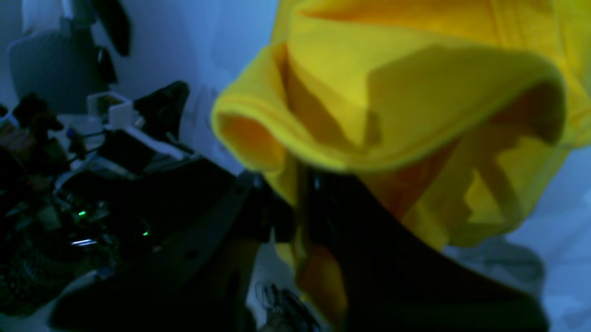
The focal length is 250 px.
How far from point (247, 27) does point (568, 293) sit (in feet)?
1.359

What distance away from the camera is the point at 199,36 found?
1.347 ft

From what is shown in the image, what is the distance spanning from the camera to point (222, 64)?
1.299 ft

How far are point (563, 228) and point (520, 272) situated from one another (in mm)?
52

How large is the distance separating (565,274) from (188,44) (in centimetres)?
55.5

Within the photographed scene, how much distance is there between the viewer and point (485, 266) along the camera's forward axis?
0.217 meters

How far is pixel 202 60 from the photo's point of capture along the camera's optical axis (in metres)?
0.430

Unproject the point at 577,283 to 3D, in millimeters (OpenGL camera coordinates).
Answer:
(210, -87, -183)

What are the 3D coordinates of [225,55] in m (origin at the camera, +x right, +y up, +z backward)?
(-0.106, 0.170, -0.384)

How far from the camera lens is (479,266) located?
21.7cm

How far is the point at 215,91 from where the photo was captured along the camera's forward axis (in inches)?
17.33

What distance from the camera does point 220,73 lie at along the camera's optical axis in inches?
16.22

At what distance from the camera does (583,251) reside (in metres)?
0.174

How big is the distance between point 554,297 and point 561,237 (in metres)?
0.057
